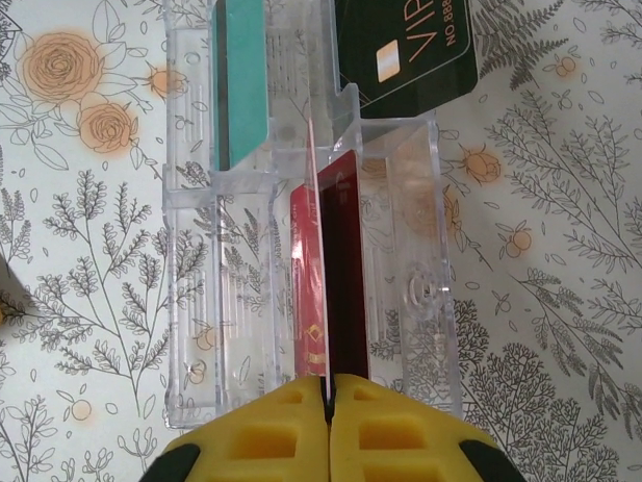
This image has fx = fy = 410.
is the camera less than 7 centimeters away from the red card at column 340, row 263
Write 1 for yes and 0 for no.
0
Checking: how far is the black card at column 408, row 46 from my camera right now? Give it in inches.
4.7
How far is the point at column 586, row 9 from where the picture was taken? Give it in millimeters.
239
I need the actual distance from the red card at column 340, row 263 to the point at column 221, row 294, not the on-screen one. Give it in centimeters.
10.0
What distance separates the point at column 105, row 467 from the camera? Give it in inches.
7.3
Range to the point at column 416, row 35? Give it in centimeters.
11.8
